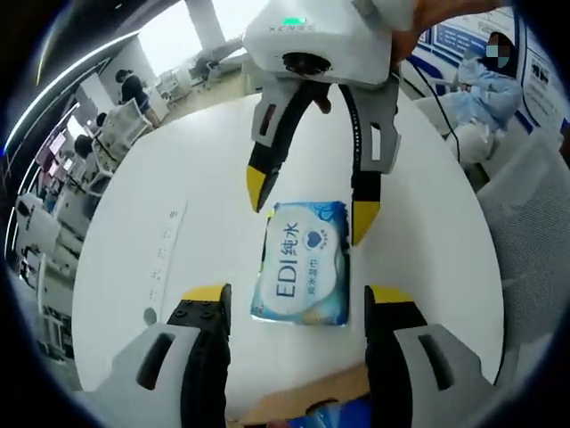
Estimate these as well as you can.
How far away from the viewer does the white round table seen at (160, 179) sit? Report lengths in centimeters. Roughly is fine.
I'd say 41 centimeters.
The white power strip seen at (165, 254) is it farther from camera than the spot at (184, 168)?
No.
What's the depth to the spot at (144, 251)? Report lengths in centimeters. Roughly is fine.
Somewhere near 30 centimeters.
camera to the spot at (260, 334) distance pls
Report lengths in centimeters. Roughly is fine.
20 centimeters or so.
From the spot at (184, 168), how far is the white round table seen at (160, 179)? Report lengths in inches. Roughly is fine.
3 inches or so.
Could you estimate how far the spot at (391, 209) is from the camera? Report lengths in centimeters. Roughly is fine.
About 26 centimeters.
